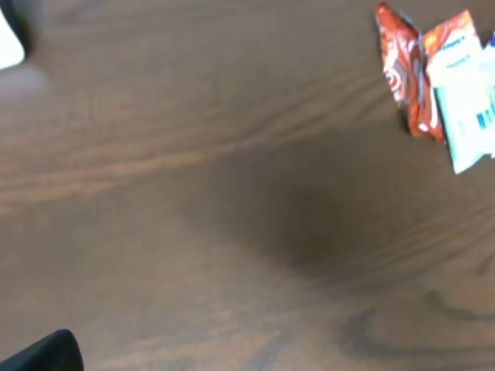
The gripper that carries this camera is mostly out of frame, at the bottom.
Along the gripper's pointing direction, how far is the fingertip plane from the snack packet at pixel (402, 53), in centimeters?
Approx. 40.1 cm
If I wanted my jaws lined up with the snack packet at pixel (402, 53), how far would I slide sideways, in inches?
Right 4.9 in
